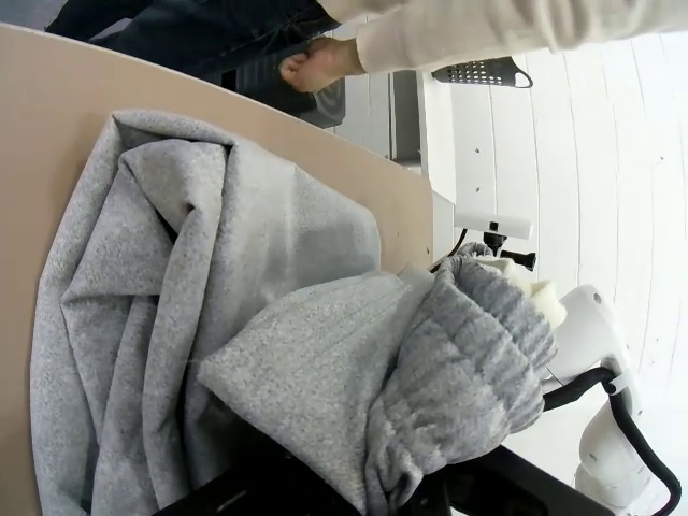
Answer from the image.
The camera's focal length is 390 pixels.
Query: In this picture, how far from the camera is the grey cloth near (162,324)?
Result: 0.112 m
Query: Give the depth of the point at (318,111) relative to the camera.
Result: 0.983 m
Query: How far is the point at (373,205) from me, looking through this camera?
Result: 0.393 m
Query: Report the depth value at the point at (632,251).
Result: 1.440 m
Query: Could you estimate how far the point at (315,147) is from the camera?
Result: 0.268 m
